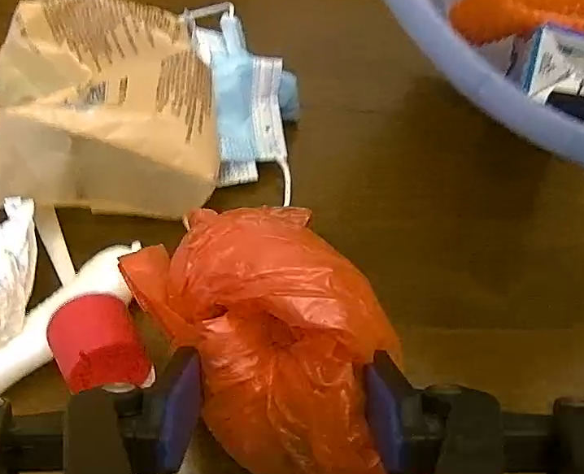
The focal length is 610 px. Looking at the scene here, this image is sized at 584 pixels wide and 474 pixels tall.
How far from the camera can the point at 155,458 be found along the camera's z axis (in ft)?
0.324

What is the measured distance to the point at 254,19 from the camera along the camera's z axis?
39.4 cm

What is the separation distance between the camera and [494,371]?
0.832ft

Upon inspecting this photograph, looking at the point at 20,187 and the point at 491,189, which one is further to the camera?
the point at 491,189

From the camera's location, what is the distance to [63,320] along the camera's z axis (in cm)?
20.6

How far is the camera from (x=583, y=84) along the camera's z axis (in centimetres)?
24.9

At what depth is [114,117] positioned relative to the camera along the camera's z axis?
0.228m

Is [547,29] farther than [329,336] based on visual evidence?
Yes

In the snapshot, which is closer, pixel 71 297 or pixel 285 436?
pixel 285 436

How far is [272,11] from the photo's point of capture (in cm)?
40.2

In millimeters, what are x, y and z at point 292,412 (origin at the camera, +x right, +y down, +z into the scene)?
(0, 46, 156)

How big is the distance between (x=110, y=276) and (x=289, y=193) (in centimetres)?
10.3

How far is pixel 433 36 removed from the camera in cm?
20.2

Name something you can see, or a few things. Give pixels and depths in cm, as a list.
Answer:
- small blue-white carton (573, 66): 24.6 cm

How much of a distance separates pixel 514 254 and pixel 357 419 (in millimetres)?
179

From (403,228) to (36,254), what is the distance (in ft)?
0.562

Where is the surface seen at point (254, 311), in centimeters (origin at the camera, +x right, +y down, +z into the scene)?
(-1.0, 2.0, 16.7)

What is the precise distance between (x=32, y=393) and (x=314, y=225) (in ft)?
0.489
